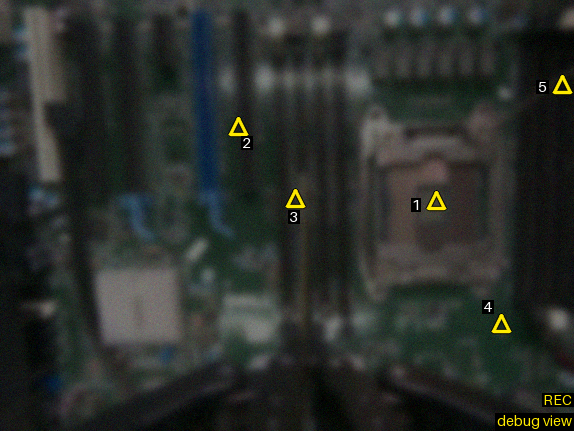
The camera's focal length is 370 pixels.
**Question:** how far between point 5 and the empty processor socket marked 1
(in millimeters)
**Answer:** ~85 millimetres

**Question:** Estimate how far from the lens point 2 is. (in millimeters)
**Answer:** ~190 millimetres

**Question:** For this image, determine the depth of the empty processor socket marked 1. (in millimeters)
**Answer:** ~192 millimetres

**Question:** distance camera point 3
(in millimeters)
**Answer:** ~195 millimetres

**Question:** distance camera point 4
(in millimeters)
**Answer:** ~199 millimetres

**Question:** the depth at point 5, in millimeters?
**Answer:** ~185 millimetres

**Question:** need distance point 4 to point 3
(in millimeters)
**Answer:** ~132 millimetres

